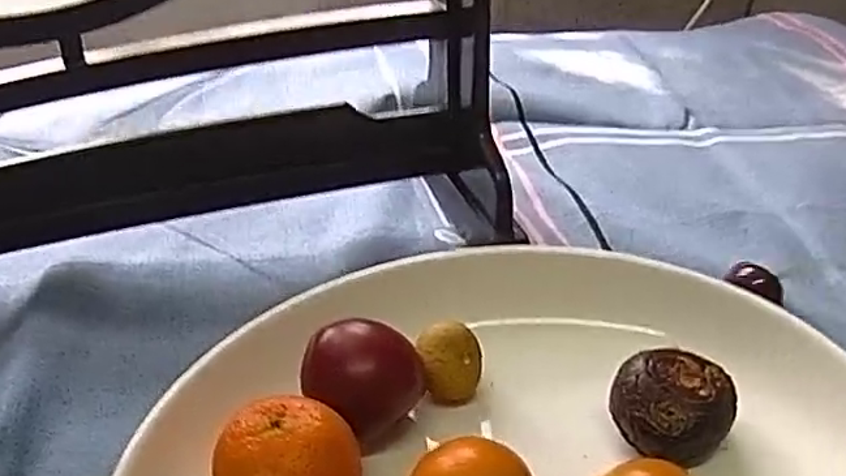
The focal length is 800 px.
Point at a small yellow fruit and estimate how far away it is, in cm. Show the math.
Location: (450, 351)
Endpoints: (441, 321), (462, 402)
Size in pixels = √((462 - 441)² + (402 - 321)²) = 84 px
Real size ≈ 2.9 cm
Distance = focal length · real size / size in pixels = 800 · 2.9 / 84 = 27.6 cm
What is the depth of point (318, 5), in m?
1.00
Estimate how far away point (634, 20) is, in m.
1.04
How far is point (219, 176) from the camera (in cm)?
35.7
